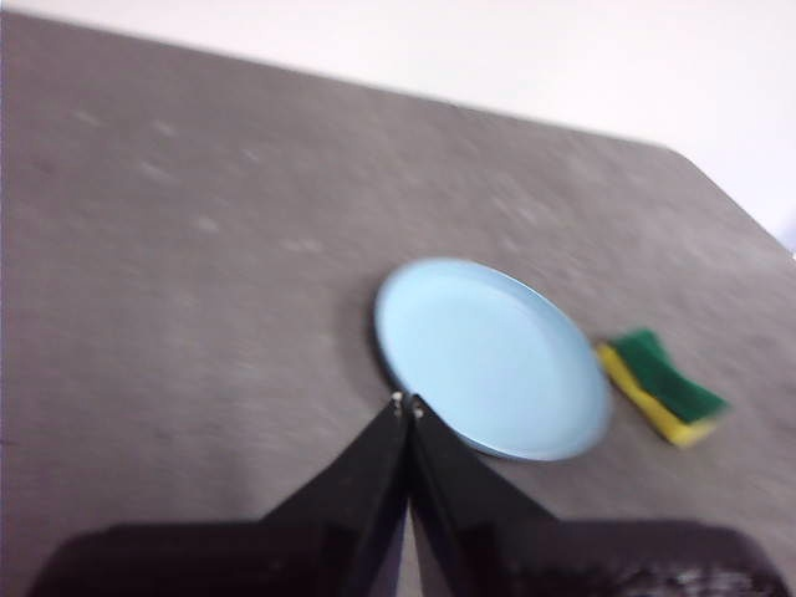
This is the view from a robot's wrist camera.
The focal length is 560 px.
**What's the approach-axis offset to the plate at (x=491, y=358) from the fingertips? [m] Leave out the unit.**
0.316

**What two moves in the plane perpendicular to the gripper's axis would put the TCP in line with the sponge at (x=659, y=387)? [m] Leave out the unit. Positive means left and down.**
[-0.218, 0.173]

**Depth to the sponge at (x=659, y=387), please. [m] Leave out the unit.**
0.492

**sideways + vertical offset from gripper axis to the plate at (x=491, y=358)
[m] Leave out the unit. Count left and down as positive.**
[-0.069, 0.139]

